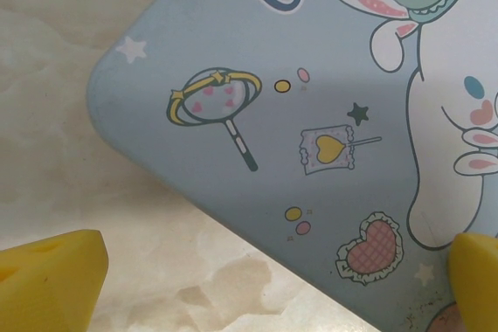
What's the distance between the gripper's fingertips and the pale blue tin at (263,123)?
About 3.7 centimetres

